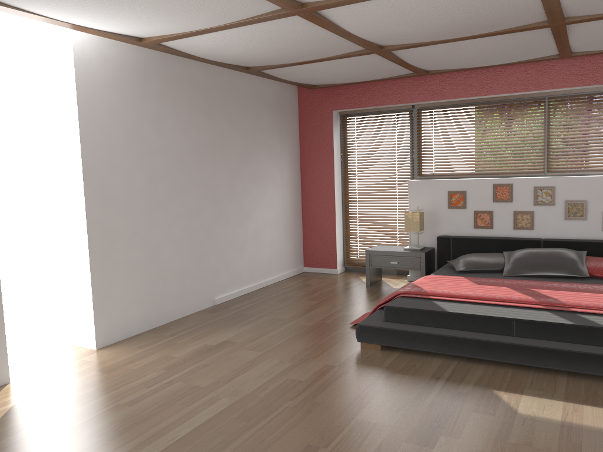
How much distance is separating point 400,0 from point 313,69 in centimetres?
207

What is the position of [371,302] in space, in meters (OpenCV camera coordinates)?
(0.71, 0.78, 5.29)

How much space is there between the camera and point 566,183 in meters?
5.33

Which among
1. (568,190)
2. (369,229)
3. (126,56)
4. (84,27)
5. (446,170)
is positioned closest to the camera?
(84,27)

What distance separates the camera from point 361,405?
2993 millimetres

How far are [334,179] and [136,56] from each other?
9.96ft

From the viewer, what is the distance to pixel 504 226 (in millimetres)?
5667

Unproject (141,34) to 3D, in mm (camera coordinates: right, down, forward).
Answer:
(-1159, -1389, 3785)

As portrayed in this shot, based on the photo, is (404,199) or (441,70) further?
(404,199)

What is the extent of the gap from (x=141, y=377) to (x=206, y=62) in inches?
110

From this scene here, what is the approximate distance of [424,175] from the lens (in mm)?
6345

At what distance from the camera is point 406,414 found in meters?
2.87

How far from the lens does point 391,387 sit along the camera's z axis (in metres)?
3.23

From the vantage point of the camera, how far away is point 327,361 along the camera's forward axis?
3705mm

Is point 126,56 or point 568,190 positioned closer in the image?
point 126,56

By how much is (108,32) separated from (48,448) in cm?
270

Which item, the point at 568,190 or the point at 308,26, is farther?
the point at 568,190

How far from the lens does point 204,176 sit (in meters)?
5.23

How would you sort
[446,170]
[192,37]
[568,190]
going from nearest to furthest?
1. [192,37]
2. [568,190]
3. [446,170]

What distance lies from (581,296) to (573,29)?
2066 mm

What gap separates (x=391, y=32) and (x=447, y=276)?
2.22 meters

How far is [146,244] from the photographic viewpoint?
4576mm

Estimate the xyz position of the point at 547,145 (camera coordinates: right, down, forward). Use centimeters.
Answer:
(265, -87, 562)
